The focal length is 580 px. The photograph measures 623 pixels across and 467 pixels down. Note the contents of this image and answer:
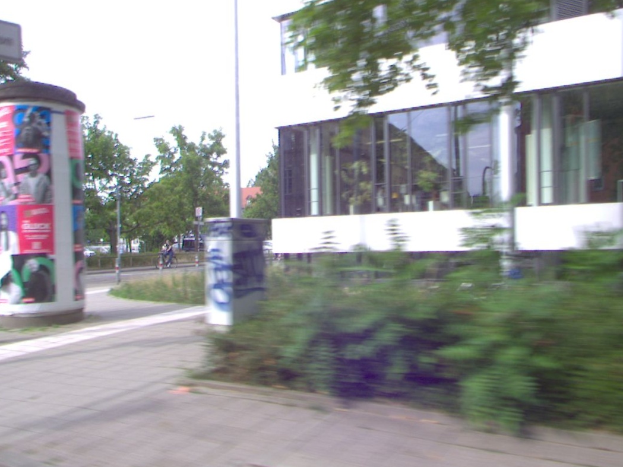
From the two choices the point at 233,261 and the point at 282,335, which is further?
the point at 233,261

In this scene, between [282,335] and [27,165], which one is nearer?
[282,335]

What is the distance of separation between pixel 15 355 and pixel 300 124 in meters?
13.9

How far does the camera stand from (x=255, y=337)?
5.48m

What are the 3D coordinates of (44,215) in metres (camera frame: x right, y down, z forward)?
(-4.62, -0.31, 9.97)

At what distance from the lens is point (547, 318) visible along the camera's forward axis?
402 cm

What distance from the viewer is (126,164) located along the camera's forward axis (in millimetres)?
39805

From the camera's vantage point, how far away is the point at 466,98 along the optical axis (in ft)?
19.6

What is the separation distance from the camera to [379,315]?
176 inches

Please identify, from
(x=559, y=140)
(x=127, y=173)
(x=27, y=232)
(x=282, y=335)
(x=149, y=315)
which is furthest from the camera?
(x=127, y=173)

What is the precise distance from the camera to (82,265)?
10.6 metres

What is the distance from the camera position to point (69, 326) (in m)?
9.84

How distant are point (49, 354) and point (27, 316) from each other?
8.80 feet

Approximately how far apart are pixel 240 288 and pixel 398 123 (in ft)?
57.8

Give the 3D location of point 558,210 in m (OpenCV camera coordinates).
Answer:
(6.67, -0.60, 15.96)

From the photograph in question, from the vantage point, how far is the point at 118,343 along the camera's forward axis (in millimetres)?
8151

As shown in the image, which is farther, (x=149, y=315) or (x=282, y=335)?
(x=149, y=315)

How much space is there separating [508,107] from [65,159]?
297 inches

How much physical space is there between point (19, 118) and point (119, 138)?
31.9 metres

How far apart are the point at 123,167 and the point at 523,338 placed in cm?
3877

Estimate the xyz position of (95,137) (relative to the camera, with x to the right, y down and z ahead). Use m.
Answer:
(-14.24, -6.08, 38.09)

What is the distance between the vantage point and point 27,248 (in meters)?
9.88

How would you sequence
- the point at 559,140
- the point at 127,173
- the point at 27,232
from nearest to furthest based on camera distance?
the point at 27,232
the point at 559,140
the point at 127,173
